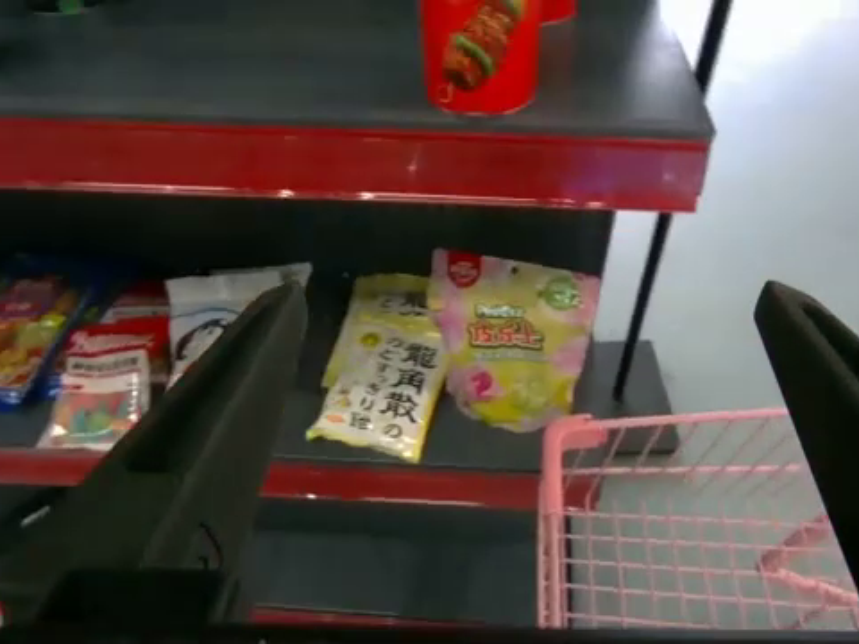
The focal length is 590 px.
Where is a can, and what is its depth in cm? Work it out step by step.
Pixel: (478, 33)
Edges: (425, 57), (537, 57)
Apparent size = 537 - 425 = 112 px
Actual size: about 6.3 cm
Depth = focal length * actual size / apparent size = 590 * 6.3 / 112 = 33.2 cm
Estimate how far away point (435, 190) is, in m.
0.349
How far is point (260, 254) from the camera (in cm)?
83.7
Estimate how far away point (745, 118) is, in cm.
205.3
